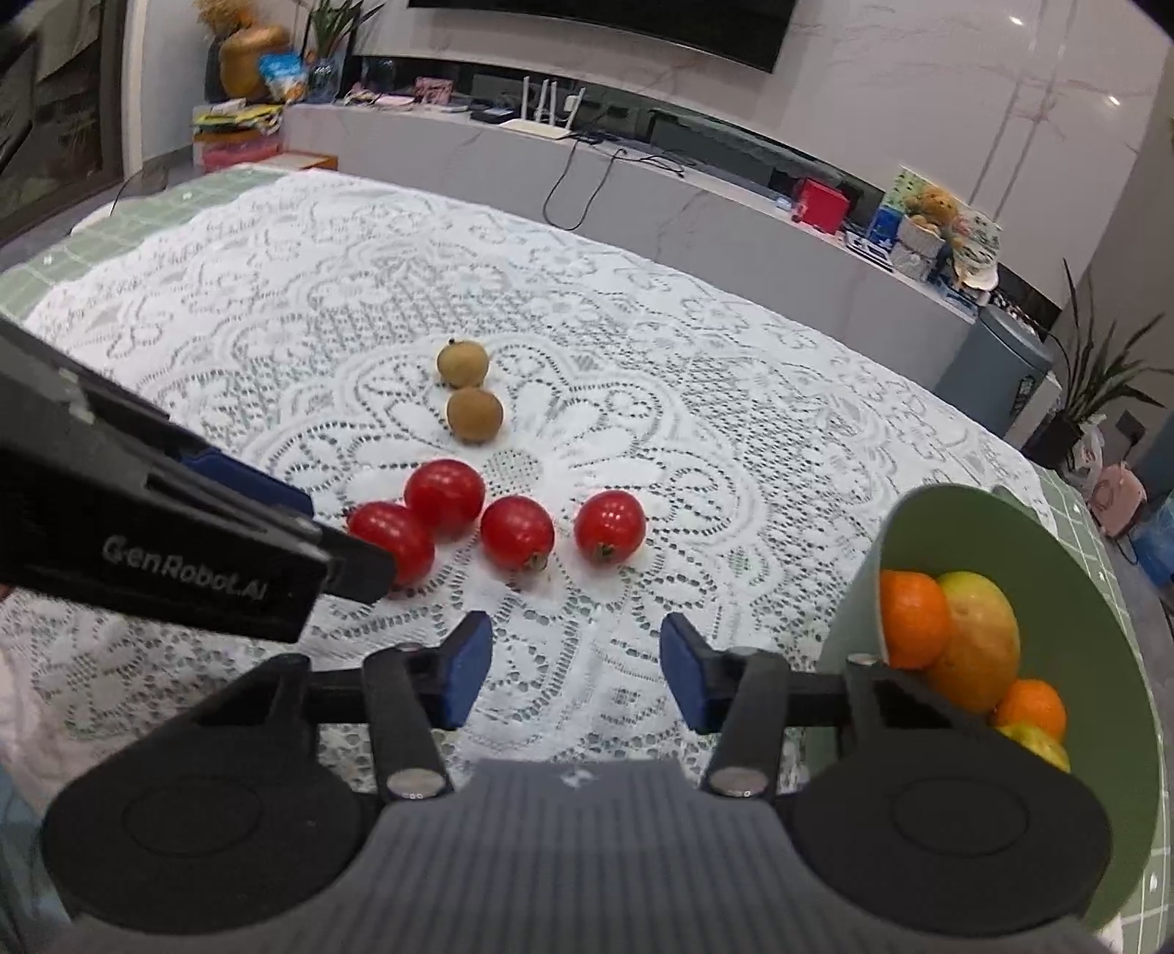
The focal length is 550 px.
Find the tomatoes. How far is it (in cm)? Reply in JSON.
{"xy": [518, 534], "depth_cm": 20.7}
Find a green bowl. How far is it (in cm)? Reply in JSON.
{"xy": [947, 529], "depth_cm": 20.2}
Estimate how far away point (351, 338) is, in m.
0.305
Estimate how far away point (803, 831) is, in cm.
4.5
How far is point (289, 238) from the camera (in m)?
0.391
